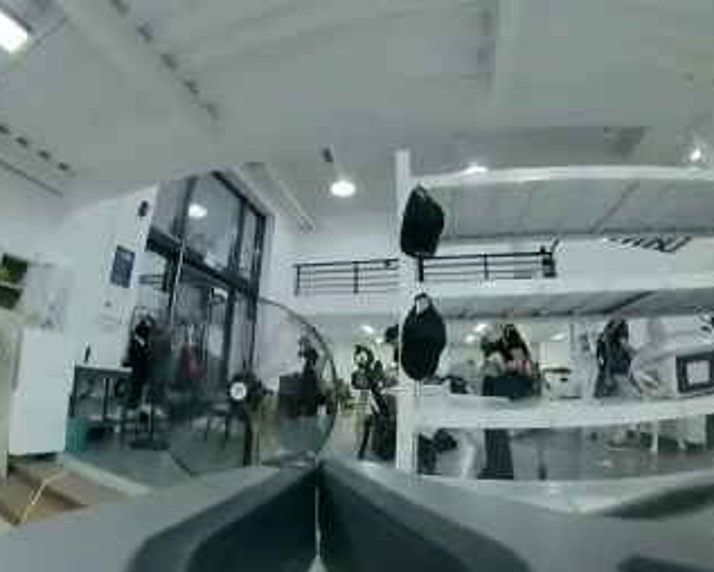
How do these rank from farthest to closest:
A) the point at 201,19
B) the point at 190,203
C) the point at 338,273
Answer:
the point at 338,273 → the point at 190,203 → the point at 201,19

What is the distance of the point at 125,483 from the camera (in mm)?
1810

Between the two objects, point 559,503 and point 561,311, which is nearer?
point 559,503

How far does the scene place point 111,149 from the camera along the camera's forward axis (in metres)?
2.39

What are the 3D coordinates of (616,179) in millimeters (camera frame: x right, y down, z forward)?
(967, -398, 1102)

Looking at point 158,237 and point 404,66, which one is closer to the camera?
point 404,66

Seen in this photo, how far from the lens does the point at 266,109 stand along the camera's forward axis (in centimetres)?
216.5

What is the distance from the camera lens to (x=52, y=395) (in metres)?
2.04

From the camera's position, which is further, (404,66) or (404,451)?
(404,66)

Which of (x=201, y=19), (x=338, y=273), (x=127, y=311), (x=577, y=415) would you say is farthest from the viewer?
(x=338, y=273)

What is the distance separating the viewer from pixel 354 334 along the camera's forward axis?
677.3 centimetres

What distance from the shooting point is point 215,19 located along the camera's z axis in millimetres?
1451

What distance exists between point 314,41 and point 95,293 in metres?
3.17

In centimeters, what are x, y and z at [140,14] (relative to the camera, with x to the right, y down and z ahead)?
(-110.2, -148.3, 132.2)

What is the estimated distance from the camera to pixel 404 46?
170.4cm

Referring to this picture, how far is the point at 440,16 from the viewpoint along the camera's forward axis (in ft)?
4.97

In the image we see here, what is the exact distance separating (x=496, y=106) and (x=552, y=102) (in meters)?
0.36

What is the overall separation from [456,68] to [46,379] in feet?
12.13

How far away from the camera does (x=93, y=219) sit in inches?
117.10

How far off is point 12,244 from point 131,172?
128.4 centimetres

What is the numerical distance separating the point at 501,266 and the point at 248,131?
6071mm

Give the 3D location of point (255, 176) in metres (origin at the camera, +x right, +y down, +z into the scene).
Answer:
(-1.891, -2.101, 6.116)

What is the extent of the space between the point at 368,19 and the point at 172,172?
181.4cm
